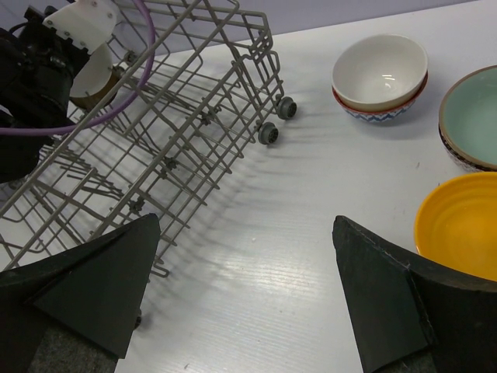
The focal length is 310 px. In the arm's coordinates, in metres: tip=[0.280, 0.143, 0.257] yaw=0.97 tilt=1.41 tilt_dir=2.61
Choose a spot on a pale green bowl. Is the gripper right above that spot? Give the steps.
Pale green bowl: pixel (474, 116)
Spot straight below the gripper: (331, 300)
Offset right in the picture ~ 0.187 m
Offset up in the picture ~ 0.175 m
Picture right, in the arm's axes = (cos(yaw), sin(yaw)) = (cos(0.97), sin(0.97)) = (0.565, 0.825)
Picture up, in the arm's axes = (-sin(yaw), cos(yaw)) = (-0.825, 0.565)
Move = offset right * picture right + offset up * picture up = 0.187 * (0.565, 0.825) + 0.175 * (-0.825, 0.565) = (-0.039, 0.253) m
Target = tip + move = (0.280, 0.143) + (-0.039, 0.253) = (0.241, 0.396) m
Distance to move = sqrt((-0.039)**2 + 0.253**2) = 0.256 m
Lined up (within 0.02 m)? 0.256 >= 0.02, so no
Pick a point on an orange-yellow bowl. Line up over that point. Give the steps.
Orange-yellow bowl: pixel (459, 226)
Spot straight below the gripper: (331, 300)
Offset right in the picture ~ 0.139 m
Offset up in the picture ~ 0.055 m
Picture right, in the arm's axes = (cos(yaw), sin(yaw)) = (cos(0.97), sin(0.97)) = (0.565, 0.825)
Picture up, in the arm's axes = (-sin(yaw), cos(yaw)) = (-0.825, 0.565)
Move = offset right * picture right + offset up * picture up = 0.139 * (0.565, 0.825) + 0.055 * (-0.825, 0.565) = (0.033, 0.146) m
Target = tip + move = (0.280, 0.143) + (0.033, 0.146) = (0.313, 0.289) m
Distance to move = sqrt(0.033**2 + 0.146**2) = 0.150 m
Lined up before the move (within 0.02 m)? 0.150 >= 0.02, so no
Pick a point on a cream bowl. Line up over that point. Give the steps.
Cream bowl: pixel (380, 70)
Spot straight below the gripper: (331, 300)
Offset right in the picture ~ 0.111 m
Offset up in the picture ~ 0.293 m
Picture right, in the arm's axes = (cos(yaw), sin(yaw)) = (cos(0.97), sin(0.97)) = (0.565, 0.825)
Picture up, in the arm's axes = (-sin(yaw), cos(yaw)) = (-0.825, 0.565)
Move = offset right * picture right + offset up * picture up = 0.111 * (0.565, 0.825) + 0.293 * (-0.825, 0.565) = (-0.179, 0.257) m
Target = tip + move = (0.280, 0.143) + (-0.179, 0.257) = (0.101, 0.400) m
Distance to move = sqrt((-0.179)**2 + 0.257**2) = 0.313 m
Lined up before the move (within 0.02 m)? 0.313 >= 0.02, so no
